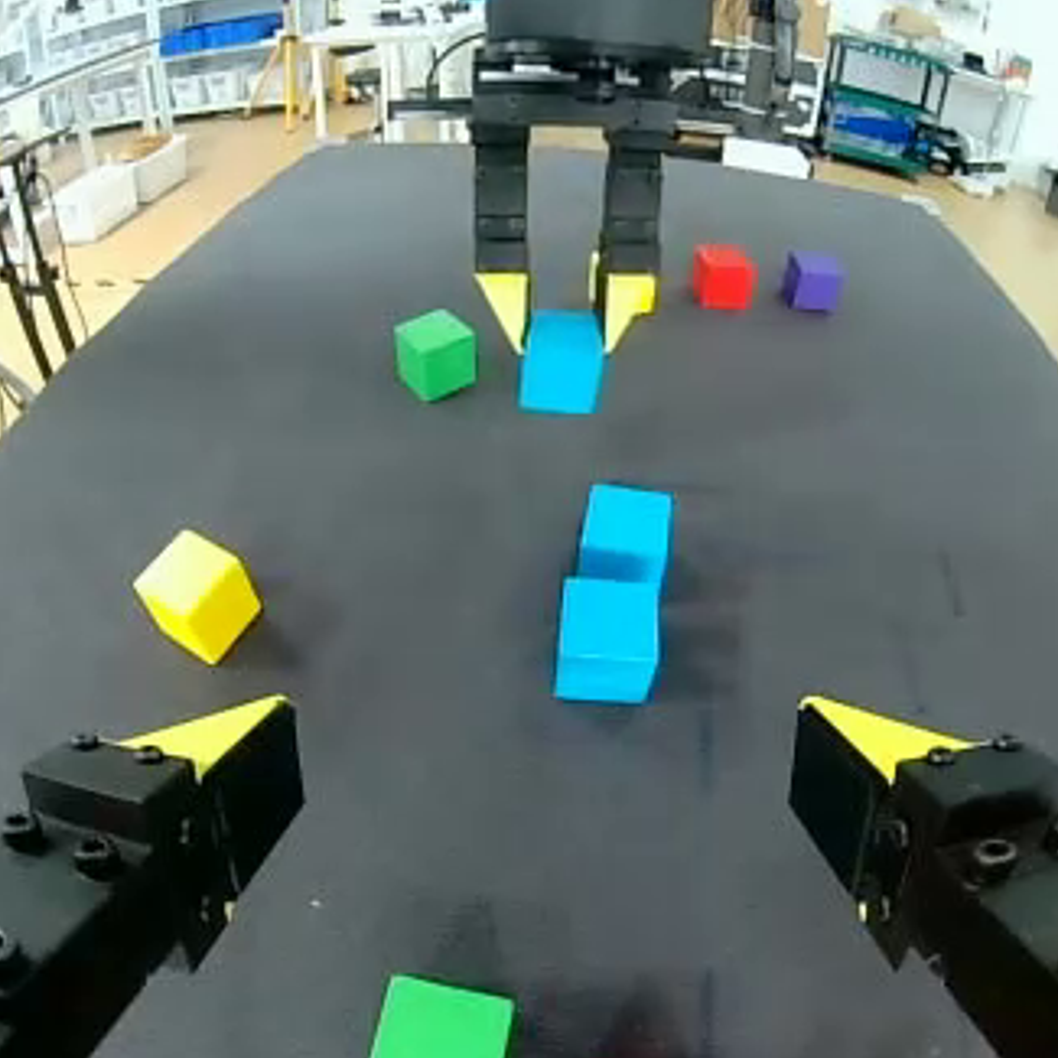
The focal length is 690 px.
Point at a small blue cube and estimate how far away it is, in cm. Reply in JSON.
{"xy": [603, 620], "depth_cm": 21.1}
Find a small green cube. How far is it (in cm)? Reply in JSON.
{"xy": [437, 346], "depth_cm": 31.9}
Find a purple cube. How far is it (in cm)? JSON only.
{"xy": [815, 281], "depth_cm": 42.0}
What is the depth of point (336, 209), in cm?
52.0
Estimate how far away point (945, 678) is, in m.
0.229
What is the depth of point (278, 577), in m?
0.248
